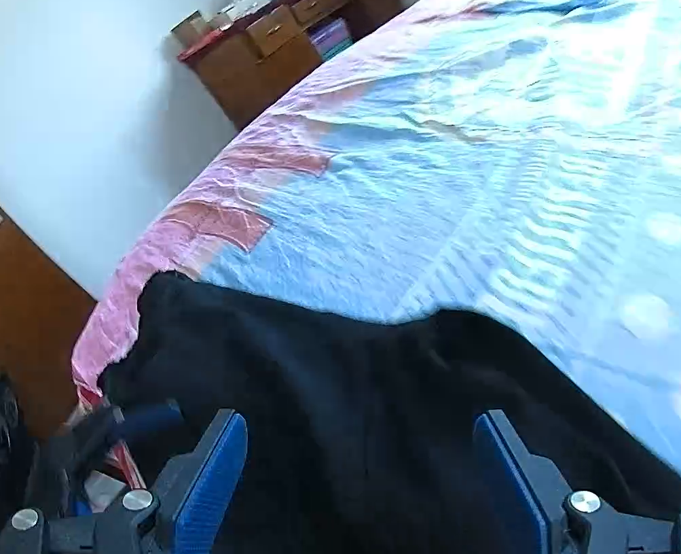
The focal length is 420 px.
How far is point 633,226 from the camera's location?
224 millimetres

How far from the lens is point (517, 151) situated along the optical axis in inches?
13.02

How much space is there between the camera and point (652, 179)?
0.237 metres

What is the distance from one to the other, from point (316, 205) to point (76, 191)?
186.7 centimetres

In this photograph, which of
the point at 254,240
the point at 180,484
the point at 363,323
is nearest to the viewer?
the point at 180,484

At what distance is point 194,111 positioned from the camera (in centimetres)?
205.5

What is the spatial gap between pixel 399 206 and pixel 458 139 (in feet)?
0.343

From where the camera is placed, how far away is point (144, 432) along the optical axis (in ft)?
0.846

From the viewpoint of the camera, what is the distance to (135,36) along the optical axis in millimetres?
1741

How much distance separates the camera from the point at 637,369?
17.0cm

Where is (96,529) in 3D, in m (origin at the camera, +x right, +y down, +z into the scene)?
(-0.051, 0.051, 0.063)

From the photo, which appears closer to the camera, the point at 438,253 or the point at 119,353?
the point at 438,253

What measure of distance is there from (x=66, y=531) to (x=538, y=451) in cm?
18.6

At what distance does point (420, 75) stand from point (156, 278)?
1.377 ft

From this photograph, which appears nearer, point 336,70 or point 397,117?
point 397,117

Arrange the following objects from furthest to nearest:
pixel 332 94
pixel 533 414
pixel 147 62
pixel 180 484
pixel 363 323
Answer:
pixel 147 62
pixel 332 94
pixel 363 323
pixel 533 414
pixel 180 484

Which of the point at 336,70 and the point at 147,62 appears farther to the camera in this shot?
the point at 147,62

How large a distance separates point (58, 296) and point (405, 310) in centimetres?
189.0

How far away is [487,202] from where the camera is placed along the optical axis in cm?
30.8

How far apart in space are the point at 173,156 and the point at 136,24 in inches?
31.34

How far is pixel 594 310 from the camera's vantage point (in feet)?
0.673

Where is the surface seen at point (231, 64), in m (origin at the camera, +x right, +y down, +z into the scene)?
(-0.530, -1.027, 1.783)

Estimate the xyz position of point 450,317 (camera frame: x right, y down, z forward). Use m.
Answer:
(0.064, 0.023, 0.238)
